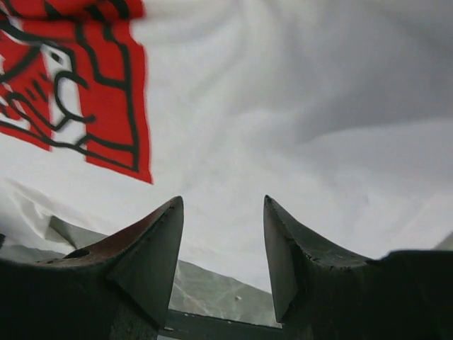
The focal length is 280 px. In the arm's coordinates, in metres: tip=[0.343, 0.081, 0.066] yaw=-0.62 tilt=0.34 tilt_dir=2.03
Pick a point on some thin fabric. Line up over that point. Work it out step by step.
Thin fabric: at (313, 104)
Spot straight below the gripper: (249, 145)
Gap right in the picture: about 0.036 m
Gap up in the picture: about 0.037 m
Picture right, in the arm's axes = (cos(yaw), sin(yaw)) = (cos(-0.62), sin(-0.62)) = (0.814, -0.581)
Picture up, in the arm's axes = (-sin(yaw), cos(yaw)) = (0.581, 0.814)
Move = gap right * picture right + gap up * picture up = 0.036 * (0.814, -0.581) + 0.037 * (0.581, 0.814) = (0.051, 0.009) m
New position = tip + move = (0.343, 0.081) + (0.051, 0.009) = (0.394, 0.090) m
Length of the move = sqrt(0.051^2 + 0.009^2) = 0.052 m
Already lined up (within 0.02 m)? 0.052 >= 0.02, so no
